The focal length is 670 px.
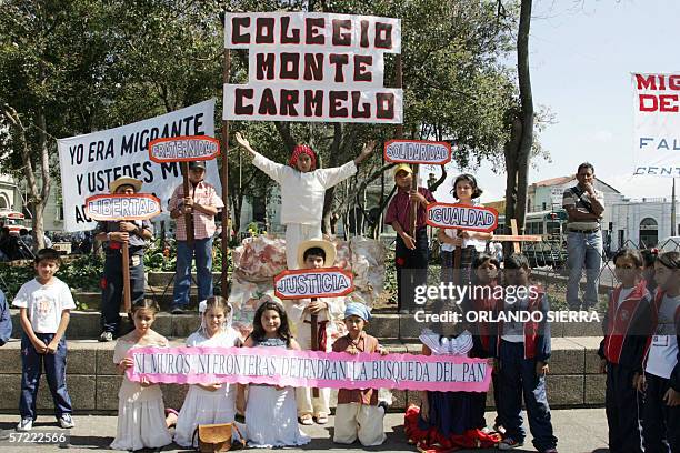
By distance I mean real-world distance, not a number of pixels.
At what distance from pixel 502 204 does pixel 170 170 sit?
15328mm

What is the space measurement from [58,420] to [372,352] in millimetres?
2735

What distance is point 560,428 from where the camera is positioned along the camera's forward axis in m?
5.84

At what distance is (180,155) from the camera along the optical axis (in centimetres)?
655

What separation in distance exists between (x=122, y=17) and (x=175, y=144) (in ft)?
25.2

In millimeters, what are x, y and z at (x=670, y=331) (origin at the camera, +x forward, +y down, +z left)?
(4660, 733, -2309)

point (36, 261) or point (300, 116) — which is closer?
point (36, 261)

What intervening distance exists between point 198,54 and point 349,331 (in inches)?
445

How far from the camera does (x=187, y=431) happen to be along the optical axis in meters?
5.24

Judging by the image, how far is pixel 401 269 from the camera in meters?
7.34

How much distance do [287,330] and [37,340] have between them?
2057 millimetres

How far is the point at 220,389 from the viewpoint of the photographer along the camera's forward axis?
5289mm

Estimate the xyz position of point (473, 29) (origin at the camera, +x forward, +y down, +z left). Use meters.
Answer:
(17.64, -5.21, -3.54)

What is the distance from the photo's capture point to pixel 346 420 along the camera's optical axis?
5.39 m

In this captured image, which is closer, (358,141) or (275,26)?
(275,26)

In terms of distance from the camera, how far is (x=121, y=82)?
53.3ft

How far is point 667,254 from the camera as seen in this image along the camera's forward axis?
4734 mm

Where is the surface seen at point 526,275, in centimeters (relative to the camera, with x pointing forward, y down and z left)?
(531, 39, -148)

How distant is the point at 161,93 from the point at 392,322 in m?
15.6

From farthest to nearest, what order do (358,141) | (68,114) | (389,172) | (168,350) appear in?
1. (389,172)
2. (358,141)
3. (68,114)
4. (168,350)

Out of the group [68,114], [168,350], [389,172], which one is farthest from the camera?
[389,172]

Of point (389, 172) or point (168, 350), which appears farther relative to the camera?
point (389, 172)

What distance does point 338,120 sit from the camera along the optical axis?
6.87m
